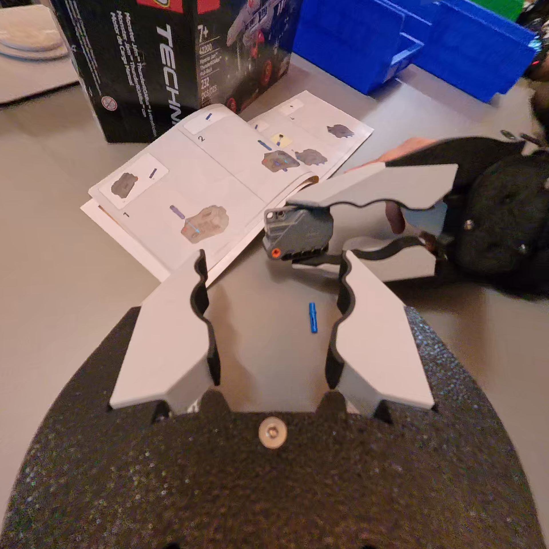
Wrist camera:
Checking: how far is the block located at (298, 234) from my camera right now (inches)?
~6.3 inches

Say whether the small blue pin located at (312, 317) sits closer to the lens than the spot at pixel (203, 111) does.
yes

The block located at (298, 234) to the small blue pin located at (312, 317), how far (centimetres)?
~6.8 centimetres

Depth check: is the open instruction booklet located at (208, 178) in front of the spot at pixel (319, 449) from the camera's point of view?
no

